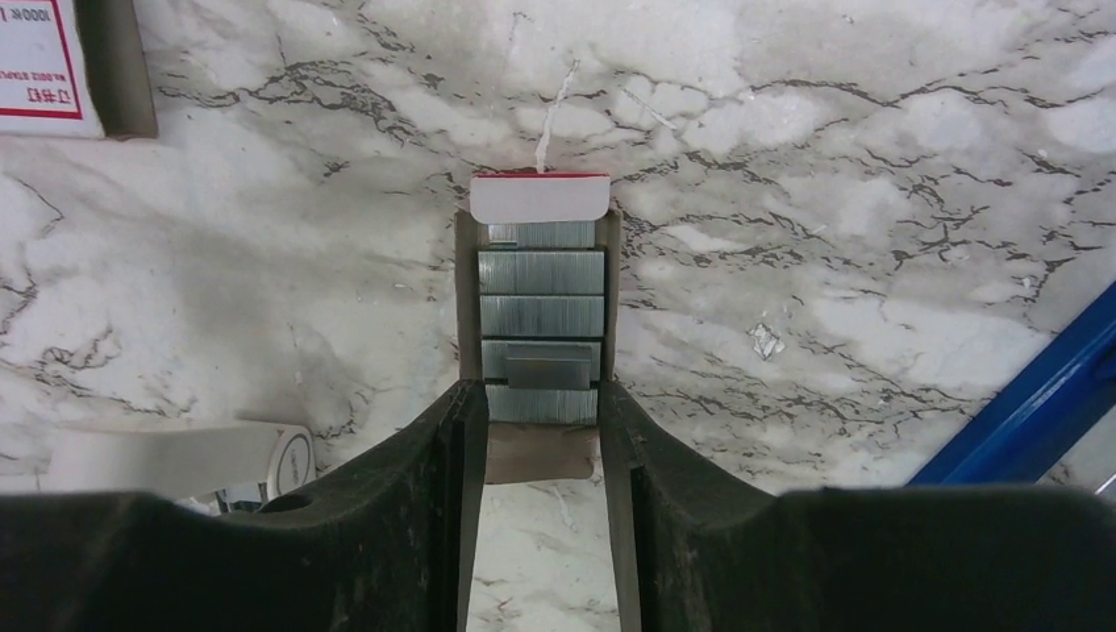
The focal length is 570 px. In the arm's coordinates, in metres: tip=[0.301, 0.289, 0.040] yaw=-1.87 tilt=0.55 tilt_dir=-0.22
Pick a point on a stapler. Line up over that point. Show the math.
Stapler: at (1040, 395)
Where the gripper would land: (545, 369)
Gap right in the image ≈ 0.142 m
Gap up in the image ≈ -0.008 m
Image right, in the arm's axes = (cos(yaw), sin(yaw)) = (cos(-1.87), sin(-1.87)) = (-0.295, -0.956)
Image up, in the arm's axes = (-sin(yaw), cos(yaw)) = (0.956, -0.295)
Move = gap right * image right + gap up * image up = 0.142 * (-0.295, -0.956) + (-0.008) * (0.956, -0.295) = (-0.050, -0.133) m
Target = tip + move = (0.301, 0.289) + (-0.050, -0.133) = (0.251, 0.156) m
Length of the move = sqrt((-0.050)^2 + (-0.133)^2) = 0.142 m
Lined up before the move (within 0.02 m)? 0.142 >= 0.02, so no
